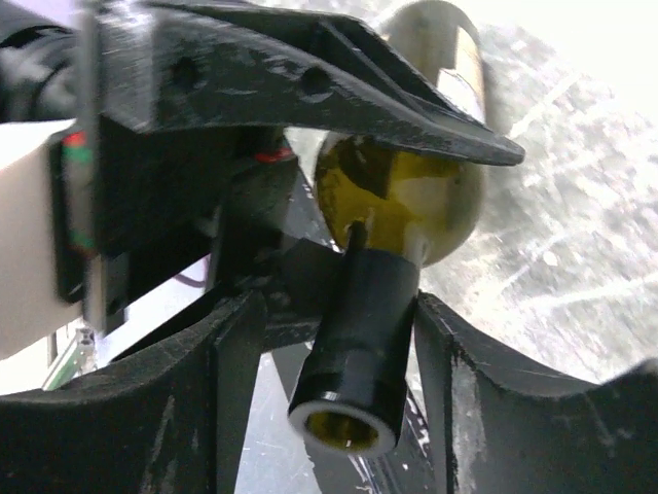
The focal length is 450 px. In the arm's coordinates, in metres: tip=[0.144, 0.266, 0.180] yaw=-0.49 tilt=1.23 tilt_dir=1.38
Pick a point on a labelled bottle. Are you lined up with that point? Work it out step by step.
Labelled bottle: pixel (413, 195)
Going straight down, the gripper lands at: (527, 328)
Gap right in the image ≈ 0.023 m (measured parallel to the ground, though from here the point appears left of the landing spot)
Gap up in the image ≈ 0.036 m
Image right, in the arm's axes = (cos(yaw), sin(yaw)) = (cos(-0.49), sin(-0.49)) = (0.882, -0.471)
Image up, in the arm's axes = (-sin(yaw), cos(yaw)) = (0.471, 0.882)
Move = gap right * image right + gap up * image up = 0.023 * (0.882, -0.471) + 0.036 * (0.471, 0.882) = (0.037, 0.021) m
Target = tip + move = (0.144, 0.266) + (0.037, 0.021) = (0.181, 0.287) m
Distance to move = sqrt(0.037^2 + 0.021^2) = 0.043 m
Lined up (within 0.02 m)? 0.043 >= 0.02, so no
